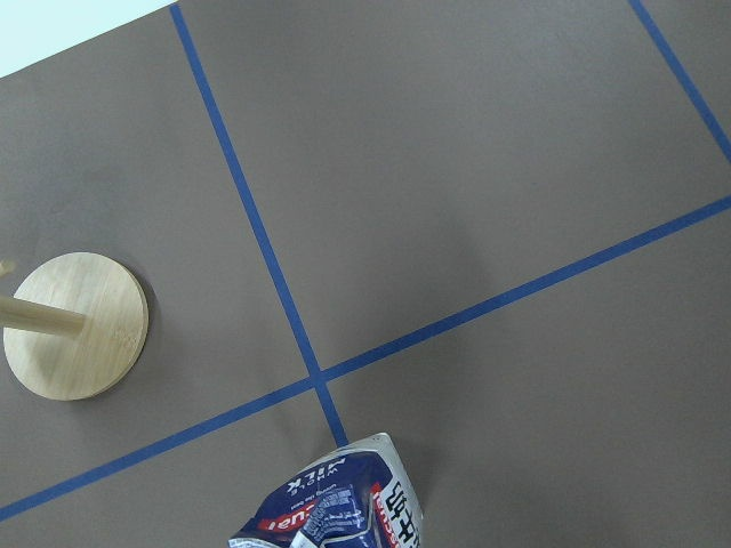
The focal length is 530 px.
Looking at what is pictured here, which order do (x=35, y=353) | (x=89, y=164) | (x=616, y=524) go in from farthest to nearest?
(x=89, y=164) → (x=35, y=353) → (x=616, y=524)

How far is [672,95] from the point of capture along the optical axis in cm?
46.6

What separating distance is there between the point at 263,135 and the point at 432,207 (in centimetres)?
17.0

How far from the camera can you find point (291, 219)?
1.547 feet

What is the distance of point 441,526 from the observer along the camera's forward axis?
1.349 ft

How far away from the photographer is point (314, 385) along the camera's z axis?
44.1 centimetres

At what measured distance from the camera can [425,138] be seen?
0.477 meters

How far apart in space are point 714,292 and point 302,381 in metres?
0.344

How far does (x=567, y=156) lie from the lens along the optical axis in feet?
1.518

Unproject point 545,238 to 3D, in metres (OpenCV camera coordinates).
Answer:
(0.152, -0.033, 0.450)

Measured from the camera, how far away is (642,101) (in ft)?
1.534

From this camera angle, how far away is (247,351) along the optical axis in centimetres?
45.1

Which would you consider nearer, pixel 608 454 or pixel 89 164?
pixel 608 454

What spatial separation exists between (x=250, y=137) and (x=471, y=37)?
0.225 m

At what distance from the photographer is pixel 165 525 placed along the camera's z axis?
0.428 metres

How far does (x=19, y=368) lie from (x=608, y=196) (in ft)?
1.711

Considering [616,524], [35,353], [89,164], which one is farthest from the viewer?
[89,164]

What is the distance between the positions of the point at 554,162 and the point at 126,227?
0.386 m

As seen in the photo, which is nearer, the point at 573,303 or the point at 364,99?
the point at 573,303

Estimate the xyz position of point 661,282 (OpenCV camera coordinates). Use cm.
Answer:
(24.2, 0.4, 43.5)

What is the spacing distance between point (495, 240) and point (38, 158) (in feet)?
1.422

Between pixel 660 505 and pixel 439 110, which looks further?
pixel 439 110

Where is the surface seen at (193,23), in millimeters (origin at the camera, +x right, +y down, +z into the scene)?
(-169, -250, 521)
